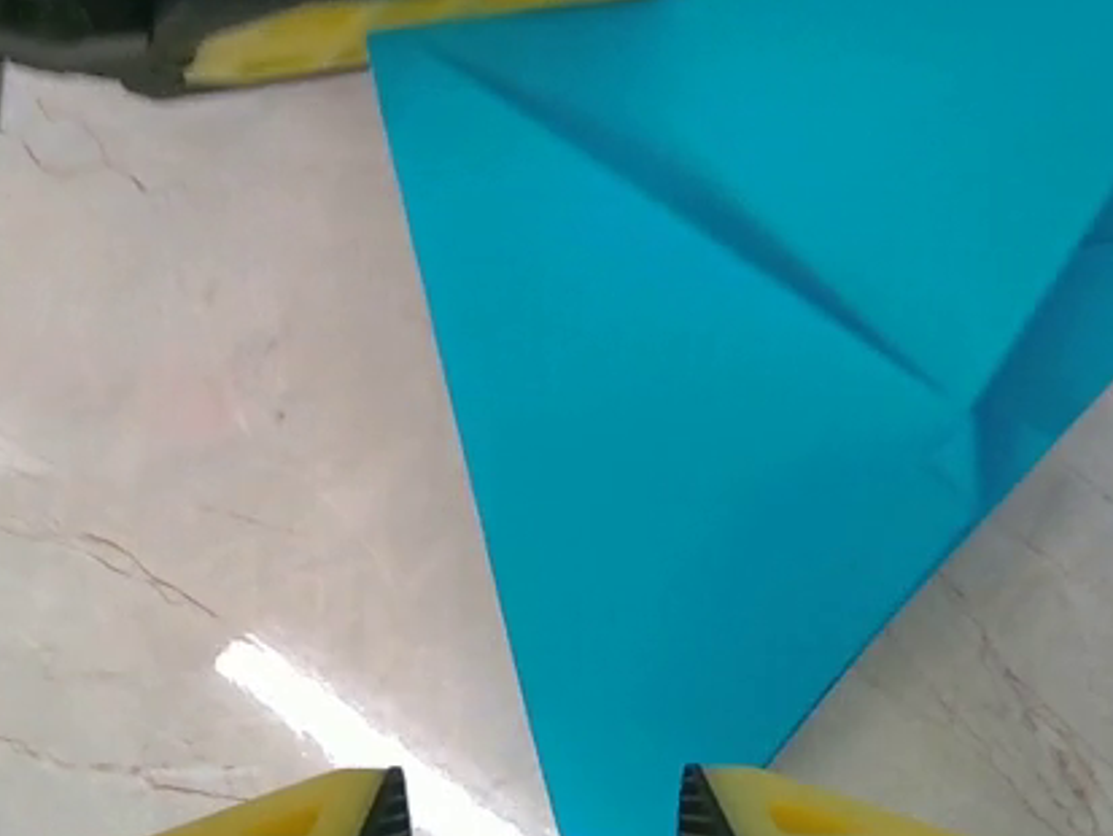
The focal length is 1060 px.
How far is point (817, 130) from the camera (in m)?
0.13
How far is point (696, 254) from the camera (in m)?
0.13
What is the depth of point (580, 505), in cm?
13.6
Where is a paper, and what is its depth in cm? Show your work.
Position in the image: (755, 311)
Edges: (598, 9), (1063, 427)
Span in pixels = sqrt((1063 - 598)^2 + (427 - 9)^2) = 625 px
Real span: about 8.3 cm
Distance from the camera = focal length * real span / span in pixels = 1060 * 8.3 / 625 = 14.1 cm
